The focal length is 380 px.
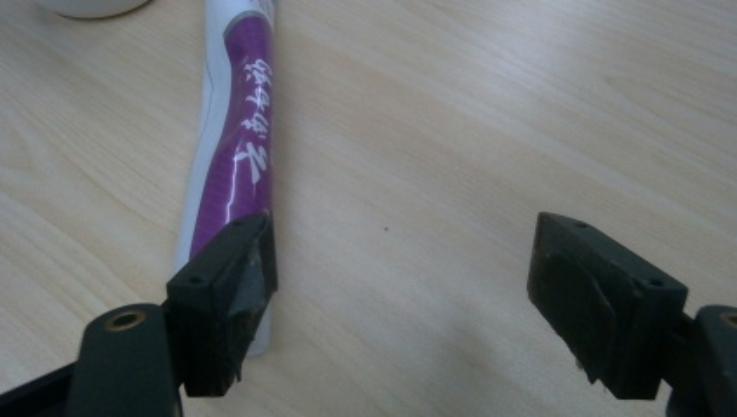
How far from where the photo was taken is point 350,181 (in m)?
0.16

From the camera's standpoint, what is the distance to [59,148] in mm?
159

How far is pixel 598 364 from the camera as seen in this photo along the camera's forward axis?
0.07 m

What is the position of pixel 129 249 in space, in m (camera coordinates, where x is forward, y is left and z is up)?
(0.139, 0.088, -0.015)

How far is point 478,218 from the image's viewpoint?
15.1cm

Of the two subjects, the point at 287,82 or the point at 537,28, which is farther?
the point at 537,28

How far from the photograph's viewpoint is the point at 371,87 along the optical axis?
7.18 inches

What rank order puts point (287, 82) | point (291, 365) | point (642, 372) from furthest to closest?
point (287, 82) > point (291, 365) > point (642, 372)

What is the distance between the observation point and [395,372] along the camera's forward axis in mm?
123

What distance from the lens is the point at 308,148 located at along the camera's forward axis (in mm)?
164

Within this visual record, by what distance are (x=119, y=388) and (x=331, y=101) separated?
0.15m

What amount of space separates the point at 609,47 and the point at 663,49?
3.0 centimetres

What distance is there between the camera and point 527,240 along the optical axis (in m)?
0.15

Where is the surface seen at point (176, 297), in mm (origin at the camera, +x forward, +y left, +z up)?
(64, 32, -15)

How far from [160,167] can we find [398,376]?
4.90 inches

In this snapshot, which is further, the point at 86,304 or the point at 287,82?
the point at 287,82

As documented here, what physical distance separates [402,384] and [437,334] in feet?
0.07

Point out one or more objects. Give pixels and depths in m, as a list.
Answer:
- toothpaste tube (232, 148): 0.124 m
